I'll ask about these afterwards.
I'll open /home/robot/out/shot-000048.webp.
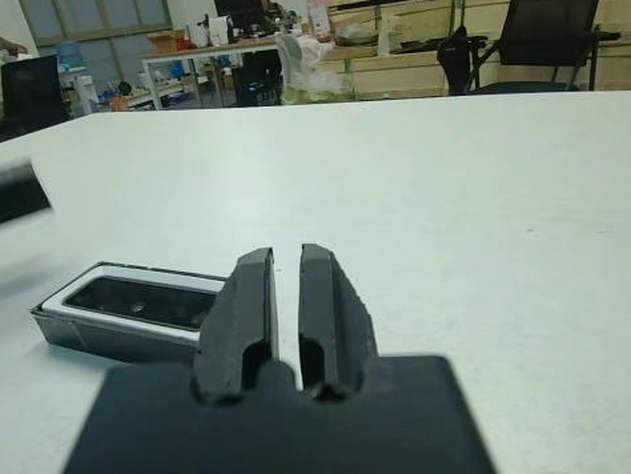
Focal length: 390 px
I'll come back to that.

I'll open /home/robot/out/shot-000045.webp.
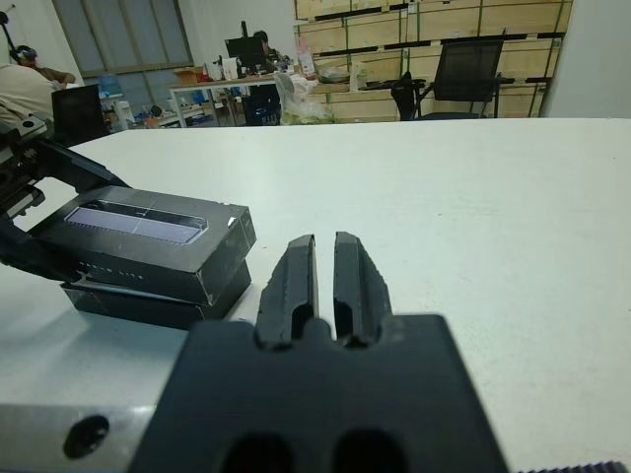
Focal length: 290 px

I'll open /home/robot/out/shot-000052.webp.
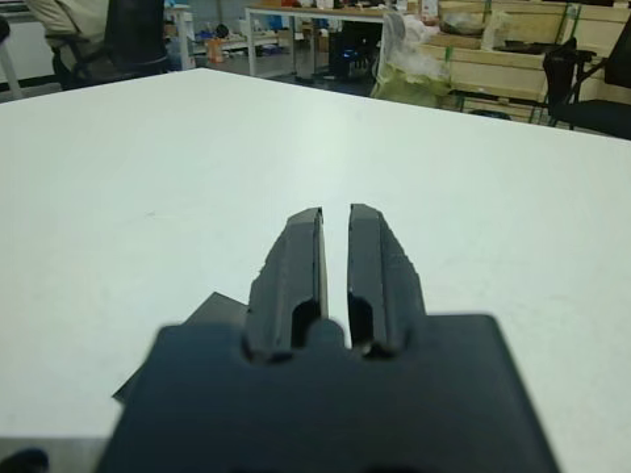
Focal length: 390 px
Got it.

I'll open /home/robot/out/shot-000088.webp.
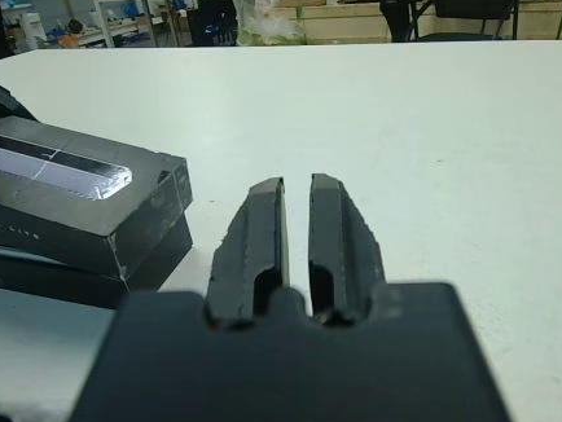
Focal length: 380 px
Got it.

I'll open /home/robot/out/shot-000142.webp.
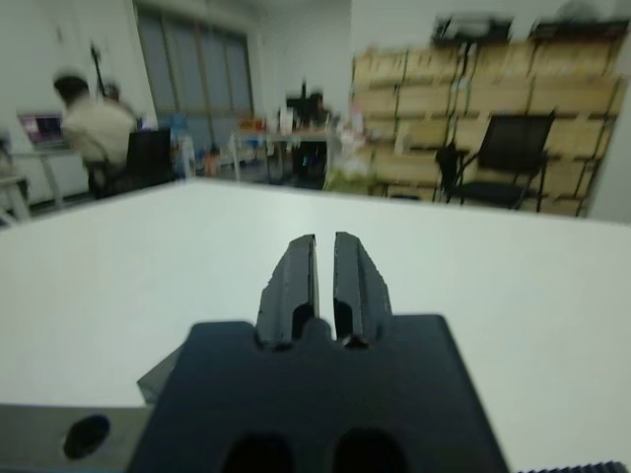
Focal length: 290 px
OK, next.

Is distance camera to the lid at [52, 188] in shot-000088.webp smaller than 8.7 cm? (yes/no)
No

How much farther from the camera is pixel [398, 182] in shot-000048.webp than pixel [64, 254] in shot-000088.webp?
18.4 cm

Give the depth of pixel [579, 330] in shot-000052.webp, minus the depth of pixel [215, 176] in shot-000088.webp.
-5.8 cm

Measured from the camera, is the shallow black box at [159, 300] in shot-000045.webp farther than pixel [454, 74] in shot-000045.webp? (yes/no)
No

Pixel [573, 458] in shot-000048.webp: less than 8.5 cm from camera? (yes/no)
No

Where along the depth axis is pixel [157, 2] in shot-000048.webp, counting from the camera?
Approximately 489.4 cm

